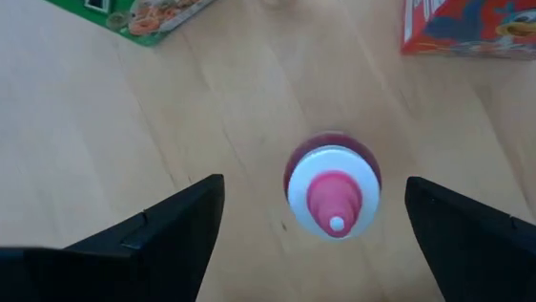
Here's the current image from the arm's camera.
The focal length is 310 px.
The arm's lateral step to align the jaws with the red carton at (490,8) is 5.8 cm right.
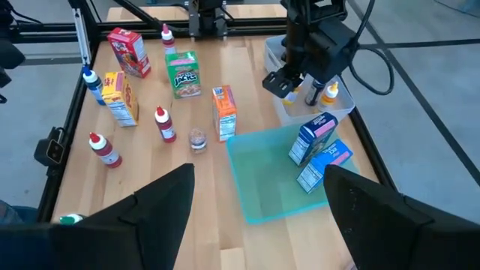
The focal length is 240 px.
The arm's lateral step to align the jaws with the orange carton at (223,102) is 4.3 cm left.
